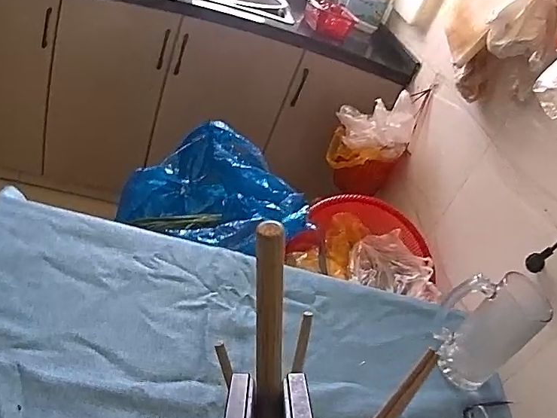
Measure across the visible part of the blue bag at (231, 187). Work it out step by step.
Actual size ≈ 28.6 cm
Opposite edges: (150, 167), (308, 206)
Size in pixels = √((308 - 150)² + (206 - 167)²) = 163 px
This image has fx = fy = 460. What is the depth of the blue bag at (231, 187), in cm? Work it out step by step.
Distance = focal length · actual size / size in pixels = 460 · 28.6 / 163 = 80.7 cm
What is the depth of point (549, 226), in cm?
69.7
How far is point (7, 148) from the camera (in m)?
1.393
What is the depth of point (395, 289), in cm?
91.2
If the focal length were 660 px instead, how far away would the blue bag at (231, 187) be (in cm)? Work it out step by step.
Distance = focal length · actual size / size in pixels = 660 · 28.6 / 163 = 115.8 cm
